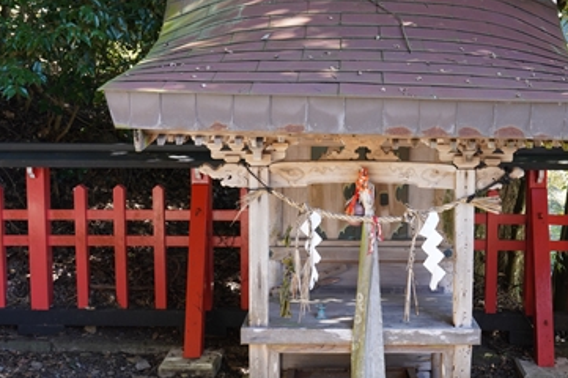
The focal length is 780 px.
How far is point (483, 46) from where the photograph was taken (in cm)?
398

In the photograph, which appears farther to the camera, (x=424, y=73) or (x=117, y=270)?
(x=117, y=270)

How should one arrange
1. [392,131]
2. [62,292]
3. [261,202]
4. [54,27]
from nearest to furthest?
[392,131] → [261,202] → [54,27] → [62,292]

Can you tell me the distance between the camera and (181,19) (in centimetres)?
476

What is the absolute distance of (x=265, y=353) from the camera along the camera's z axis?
4.33 m

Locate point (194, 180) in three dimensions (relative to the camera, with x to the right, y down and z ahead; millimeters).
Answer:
(-704, -71, 6296)

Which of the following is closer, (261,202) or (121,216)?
(261,202)

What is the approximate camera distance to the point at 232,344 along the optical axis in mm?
6892

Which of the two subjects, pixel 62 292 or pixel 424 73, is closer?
pixel 424 73

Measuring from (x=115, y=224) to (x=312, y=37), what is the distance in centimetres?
319

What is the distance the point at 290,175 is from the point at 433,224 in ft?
2.69

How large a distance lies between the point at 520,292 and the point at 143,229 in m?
4.36

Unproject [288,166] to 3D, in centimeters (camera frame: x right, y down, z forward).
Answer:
(3, -12, 424)

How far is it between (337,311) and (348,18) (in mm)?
1704

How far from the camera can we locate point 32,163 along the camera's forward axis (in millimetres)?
6416

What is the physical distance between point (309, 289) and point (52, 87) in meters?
4.22

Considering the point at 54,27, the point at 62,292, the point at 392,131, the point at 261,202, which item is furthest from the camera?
the point at 62,292

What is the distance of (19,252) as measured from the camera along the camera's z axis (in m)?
8.46

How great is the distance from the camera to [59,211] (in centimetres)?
670

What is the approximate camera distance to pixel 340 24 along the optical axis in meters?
4.17

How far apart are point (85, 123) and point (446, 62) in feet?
19.8

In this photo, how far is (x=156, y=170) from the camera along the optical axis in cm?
918

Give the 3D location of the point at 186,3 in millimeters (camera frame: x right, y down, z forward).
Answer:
(-604, -1156, 4932)
